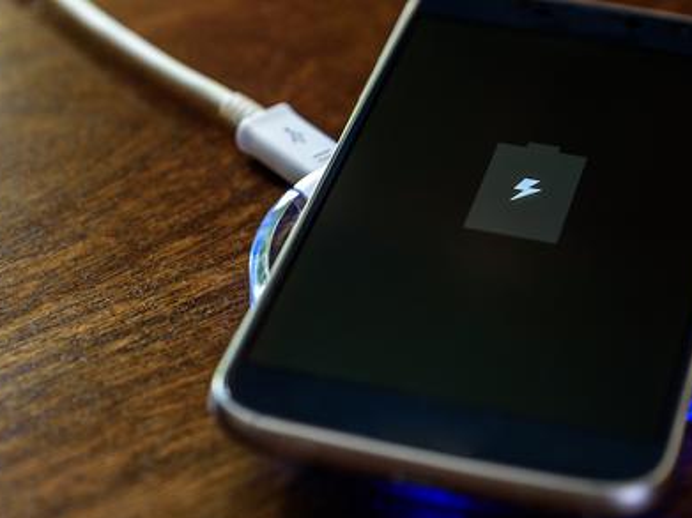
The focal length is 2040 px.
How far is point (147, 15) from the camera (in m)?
0.408
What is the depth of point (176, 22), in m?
0.404
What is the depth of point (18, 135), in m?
0.377
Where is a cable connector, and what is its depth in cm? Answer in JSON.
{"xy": [285, 142], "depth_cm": 35.9}
